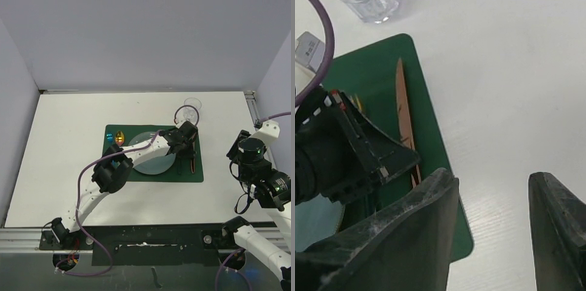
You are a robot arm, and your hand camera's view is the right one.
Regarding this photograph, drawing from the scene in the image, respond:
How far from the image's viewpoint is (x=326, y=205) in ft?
1.506

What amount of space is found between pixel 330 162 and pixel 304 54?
0.095 m

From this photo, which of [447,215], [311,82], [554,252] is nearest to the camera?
[554,252]

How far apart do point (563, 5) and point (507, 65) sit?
111mm

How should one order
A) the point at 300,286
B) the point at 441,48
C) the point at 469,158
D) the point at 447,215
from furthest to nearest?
1. the point at 441,48
2. the point at 469,158
3. the point at 447,215
4. the point at 300,286

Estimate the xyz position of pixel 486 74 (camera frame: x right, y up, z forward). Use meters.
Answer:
(0.057, 0.088, 0.469)

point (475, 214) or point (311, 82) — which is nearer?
point (311, 82)

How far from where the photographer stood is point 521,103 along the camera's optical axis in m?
0.447

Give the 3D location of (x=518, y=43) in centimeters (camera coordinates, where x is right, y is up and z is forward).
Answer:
(9.8, 12.9, 47.1)

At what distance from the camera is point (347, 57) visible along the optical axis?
0.524 metres

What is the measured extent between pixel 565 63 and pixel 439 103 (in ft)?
0.529

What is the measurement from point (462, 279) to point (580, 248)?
360mm

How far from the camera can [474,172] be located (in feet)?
1.437

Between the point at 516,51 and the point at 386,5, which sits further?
the point at 386,5

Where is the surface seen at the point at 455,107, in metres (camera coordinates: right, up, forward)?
(0.019, 0.046, 0.466)

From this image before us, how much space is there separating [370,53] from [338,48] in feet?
0.157

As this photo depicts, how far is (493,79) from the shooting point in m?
0.465

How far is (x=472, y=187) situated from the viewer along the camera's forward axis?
0.434 m

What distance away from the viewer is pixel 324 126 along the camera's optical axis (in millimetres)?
353

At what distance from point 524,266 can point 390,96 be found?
0.849 feet

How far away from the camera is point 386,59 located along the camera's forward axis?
50.9 cm

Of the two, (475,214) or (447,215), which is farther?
(475,214)

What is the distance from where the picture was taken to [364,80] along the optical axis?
507mm
